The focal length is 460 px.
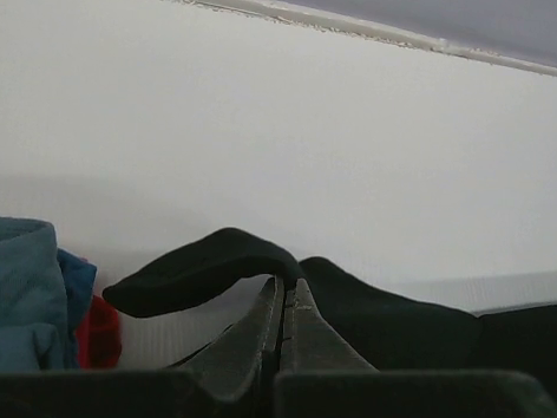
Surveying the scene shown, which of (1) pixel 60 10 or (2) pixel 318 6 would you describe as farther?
(2) pixel 318 6

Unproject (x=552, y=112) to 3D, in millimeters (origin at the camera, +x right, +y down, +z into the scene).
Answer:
(281, -99, 458)

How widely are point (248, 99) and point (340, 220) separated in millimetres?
112

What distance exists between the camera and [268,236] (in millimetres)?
325

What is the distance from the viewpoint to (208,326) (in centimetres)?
29.2

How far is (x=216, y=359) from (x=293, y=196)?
26.0 centimetres

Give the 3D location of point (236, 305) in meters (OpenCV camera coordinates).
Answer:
(-0.027, 0.062, 0.297)

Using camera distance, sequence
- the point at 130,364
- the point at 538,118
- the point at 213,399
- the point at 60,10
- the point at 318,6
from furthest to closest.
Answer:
1. the point at 538,118
2. the point at 318,6
3. the point at 60,10
4. the point at 130,364
5. the point at 213,399

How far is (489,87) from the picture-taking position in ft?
1.428

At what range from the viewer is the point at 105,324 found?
0.264 meters

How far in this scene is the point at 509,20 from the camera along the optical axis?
417 mm

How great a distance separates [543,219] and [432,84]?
164mm

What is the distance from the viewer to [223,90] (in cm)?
34.4

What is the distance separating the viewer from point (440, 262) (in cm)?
36.6

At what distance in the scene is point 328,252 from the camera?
13.26 inches

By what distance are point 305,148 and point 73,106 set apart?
15.9cm

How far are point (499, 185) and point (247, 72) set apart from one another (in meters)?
0.245

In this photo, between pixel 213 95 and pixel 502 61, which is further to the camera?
pixel 502 61

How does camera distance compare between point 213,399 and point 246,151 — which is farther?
point 246,151

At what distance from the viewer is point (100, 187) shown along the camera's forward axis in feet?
0.979

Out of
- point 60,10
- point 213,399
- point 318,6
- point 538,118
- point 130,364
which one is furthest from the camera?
point 538,118

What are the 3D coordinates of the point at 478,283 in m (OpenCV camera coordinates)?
(0.168, 0.063, 0.373)

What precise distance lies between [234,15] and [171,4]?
4.6 cm
